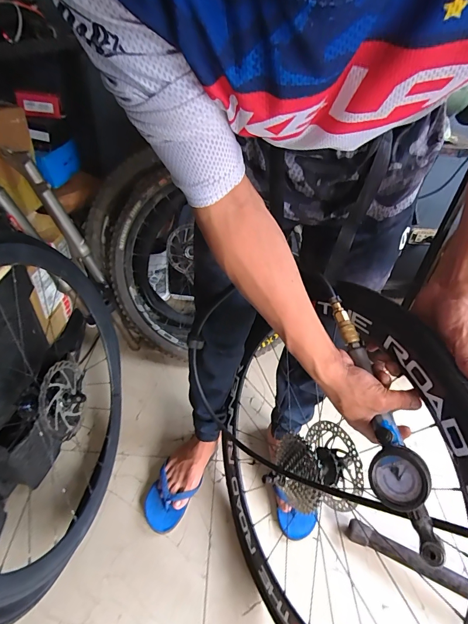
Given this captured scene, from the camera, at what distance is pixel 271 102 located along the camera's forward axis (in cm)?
25.7

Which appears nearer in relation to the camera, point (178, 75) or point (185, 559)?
point (178, 75)

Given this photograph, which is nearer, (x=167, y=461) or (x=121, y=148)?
(x=167, y=461)

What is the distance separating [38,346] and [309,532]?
0.823 meters

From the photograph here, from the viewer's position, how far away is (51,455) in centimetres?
88.7

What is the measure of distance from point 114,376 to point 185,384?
0.254 meters

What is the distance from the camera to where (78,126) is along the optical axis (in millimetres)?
1092

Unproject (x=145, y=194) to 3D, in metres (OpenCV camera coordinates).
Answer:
(-0.264, -0.351, 1.027)

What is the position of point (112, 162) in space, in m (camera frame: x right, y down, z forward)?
(-0.411, -0.506, 1.169)

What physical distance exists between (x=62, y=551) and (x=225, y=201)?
29.52 inches

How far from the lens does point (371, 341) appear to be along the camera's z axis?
1.651ft

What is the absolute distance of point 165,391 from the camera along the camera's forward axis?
3.704 feet

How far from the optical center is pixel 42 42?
0.878 metres

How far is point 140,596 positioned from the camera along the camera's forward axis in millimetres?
727

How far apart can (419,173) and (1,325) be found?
0.801 metres

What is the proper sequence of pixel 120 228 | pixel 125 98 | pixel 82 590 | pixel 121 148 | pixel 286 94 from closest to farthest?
1. pixel 286 94
2. pixel 125 98
3. pixel 82 590
4. pixel 120 228
5. pixel 121 148

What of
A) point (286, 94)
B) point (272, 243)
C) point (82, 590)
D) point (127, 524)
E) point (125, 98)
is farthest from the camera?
point (127, 524)

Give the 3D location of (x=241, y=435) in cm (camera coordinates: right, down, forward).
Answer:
(2.3, 36.0, 100.9)

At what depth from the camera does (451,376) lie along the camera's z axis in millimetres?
404

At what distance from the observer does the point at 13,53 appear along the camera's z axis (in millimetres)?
801

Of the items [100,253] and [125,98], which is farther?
[100,253]

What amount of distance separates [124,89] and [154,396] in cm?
96.4

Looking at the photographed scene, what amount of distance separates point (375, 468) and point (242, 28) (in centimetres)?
43.1
